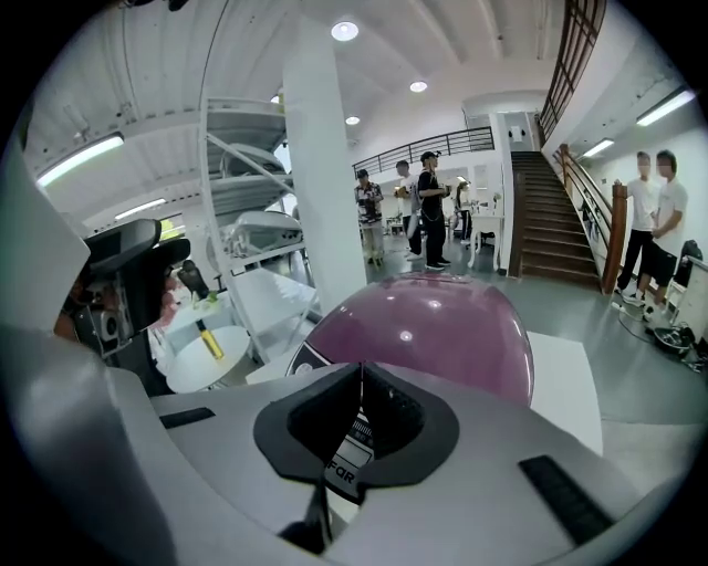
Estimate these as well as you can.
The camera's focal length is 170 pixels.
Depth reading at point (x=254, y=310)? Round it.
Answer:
111cm.
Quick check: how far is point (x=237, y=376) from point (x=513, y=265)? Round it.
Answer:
275cm.
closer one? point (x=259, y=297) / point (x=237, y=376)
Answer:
Point (x=237, y=376).
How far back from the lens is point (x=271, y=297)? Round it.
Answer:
127cm.
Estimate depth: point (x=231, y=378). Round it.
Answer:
53cm.
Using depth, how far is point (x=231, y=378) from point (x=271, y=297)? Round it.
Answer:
82cm.
